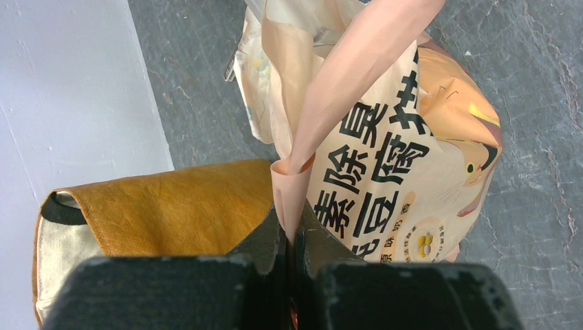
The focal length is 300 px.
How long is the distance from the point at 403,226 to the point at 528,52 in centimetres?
18.6

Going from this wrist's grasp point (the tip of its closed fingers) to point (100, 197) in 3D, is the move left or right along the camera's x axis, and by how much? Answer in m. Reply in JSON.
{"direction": "left", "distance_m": 0.110}

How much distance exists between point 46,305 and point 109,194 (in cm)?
15.1

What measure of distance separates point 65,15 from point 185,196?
551 mm

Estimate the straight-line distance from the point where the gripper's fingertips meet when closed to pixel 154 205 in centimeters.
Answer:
9.6

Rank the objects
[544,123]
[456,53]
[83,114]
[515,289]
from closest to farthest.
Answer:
[544,123] → [456,53] → [515,289] → [83,114]

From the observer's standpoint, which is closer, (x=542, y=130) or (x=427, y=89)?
(x=427, y=89)

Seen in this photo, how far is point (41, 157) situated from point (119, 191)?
458mm

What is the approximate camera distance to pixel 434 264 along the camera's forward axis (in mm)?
34

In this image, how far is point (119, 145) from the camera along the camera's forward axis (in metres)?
0.59

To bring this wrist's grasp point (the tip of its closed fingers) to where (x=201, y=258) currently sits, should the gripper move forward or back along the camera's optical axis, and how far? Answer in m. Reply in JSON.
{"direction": "back", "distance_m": 0.115}

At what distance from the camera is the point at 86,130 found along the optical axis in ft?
1.80

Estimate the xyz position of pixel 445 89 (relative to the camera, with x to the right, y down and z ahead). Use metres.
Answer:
(0.097, -0.049, 0.191)

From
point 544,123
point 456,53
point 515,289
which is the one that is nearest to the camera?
point 544,123

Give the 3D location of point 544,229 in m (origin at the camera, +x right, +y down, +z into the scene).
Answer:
(0.215, 0.055, 0.255)

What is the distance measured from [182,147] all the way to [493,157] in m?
0.55

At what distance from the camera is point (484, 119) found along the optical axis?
0.19 meters

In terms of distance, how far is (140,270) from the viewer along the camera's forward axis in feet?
0.11

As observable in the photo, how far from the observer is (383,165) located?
0.467 ft

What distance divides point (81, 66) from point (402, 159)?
0.63 meters

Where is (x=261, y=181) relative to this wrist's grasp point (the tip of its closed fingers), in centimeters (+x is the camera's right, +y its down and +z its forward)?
(-3.2, -0.3, 13.7)

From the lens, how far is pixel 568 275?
0.25m

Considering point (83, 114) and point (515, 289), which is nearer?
point (515, 289)

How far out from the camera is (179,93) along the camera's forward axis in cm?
55.6

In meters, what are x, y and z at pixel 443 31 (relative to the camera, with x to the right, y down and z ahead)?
(0.131, -0.120, 0.263)

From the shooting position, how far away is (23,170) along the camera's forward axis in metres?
0.48

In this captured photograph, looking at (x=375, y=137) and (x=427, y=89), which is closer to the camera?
(x=375, y=137)
